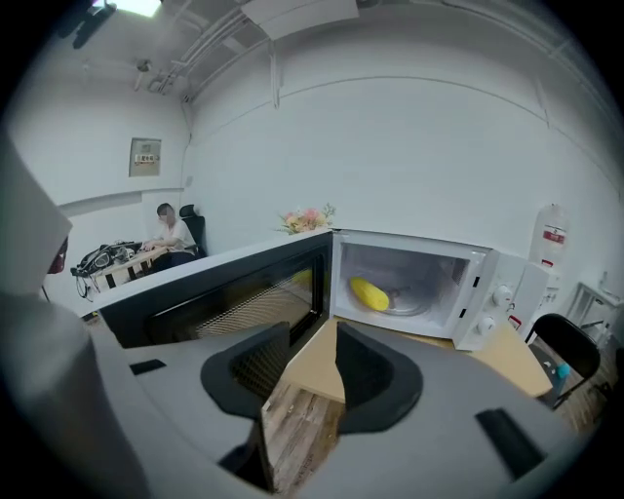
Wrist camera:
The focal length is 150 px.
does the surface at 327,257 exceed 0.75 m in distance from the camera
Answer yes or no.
No
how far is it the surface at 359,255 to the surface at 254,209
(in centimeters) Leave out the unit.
121.9
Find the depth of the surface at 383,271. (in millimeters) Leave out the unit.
517
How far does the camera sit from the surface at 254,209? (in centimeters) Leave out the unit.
139.5
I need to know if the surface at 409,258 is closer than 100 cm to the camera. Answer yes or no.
Yes
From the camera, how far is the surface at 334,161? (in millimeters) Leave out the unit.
1004
